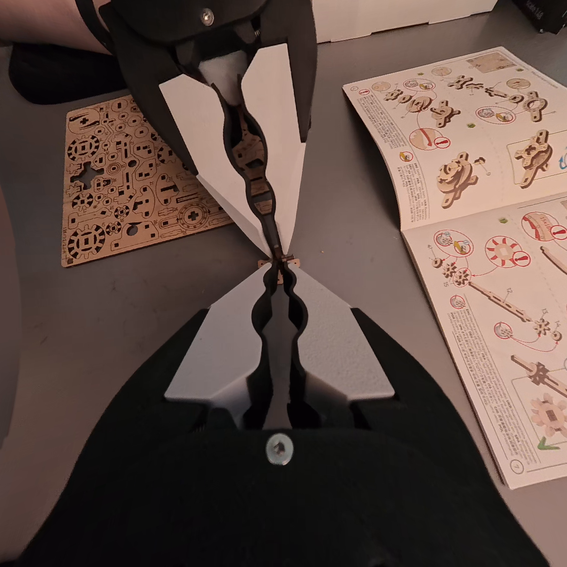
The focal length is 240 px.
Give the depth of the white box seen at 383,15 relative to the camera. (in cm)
~21.3 cm.
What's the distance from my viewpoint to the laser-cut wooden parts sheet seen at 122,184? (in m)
~0.200 m.
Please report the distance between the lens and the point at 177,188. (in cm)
~19.4 cm.
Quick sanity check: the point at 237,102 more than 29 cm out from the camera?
Nope.
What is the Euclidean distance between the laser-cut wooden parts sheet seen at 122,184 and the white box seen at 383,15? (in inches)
~10.8 in.
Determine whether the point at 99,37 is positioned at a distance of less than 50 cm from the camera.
Yep.
